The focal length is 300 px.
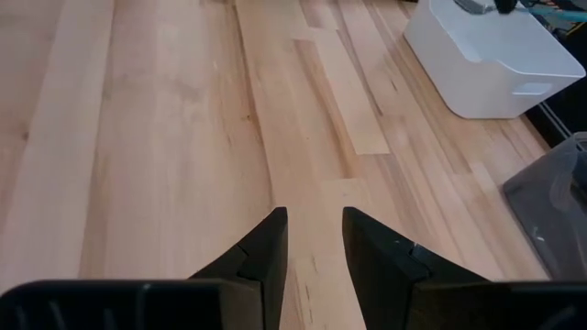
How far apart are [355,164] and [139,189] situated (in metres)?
0.19

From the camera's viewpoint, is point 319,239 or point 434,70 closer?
point 319,239

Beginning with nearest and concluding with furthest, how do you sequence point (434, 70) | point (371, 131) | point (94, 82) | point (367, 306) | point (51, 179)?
1. point (367, 306)
2. point (51, 179)
3. point (94, 82)
4. point (371, 131)
5. point (434, 70)

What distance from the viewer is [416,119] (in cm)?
35.4

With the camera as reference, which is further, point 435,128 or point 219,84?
point 435,128

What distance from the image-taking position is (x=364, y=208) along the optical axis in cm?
27.0

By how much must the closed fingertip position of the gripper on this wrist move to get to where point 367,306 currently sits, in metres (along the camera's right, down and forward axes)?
(0.010, 0.021, -0.026)

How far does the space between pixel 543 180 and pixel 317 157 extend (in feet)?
0.71

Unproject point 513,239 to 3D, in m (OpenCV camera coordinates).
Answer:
(0.220, 0.073, 0.294)

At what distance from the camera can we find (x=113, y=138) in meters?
0.24

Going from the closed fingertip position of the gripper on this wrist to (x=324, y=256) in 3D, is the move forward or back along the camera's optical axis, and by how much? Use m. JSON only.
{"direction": "forward", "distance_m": 0.127}

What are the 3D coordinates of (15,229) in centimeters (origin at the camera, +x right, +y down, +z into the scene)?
(-18.1, 4.1, 19.3)

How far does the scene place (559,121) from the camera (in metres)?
0.39

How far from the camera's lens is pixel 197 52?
0.32 m

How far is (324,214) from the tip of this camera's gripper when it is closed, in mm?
150

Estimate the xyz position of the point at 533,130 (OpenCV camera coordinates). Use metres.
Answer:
(0.329, -0.049, 0.404)

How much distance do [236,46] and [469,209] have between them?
30.7cm

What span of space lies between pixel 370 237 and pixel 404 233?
20.7 centimetres

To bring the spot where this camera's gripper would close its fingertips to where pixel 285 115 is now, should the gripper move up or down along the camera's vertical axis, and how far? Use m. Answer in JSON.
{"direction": "up", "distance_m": 0.070}

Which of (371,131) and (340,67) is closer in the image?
(371,131)

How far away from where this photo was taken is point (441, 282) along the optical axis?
5.7cm

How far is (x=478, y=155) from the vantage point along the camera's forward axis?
0.35 metres

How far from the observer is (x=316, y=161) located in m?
0.28

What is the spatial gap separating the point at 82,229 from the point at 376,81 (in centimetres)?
33.8

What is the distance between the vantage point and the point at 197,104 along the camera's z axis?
11.18 inches

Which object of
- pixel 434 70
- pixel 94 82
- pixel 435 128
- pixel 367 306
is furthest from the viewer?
pixel 434 70

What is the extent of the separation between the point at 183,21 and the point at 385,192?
0.963 ft
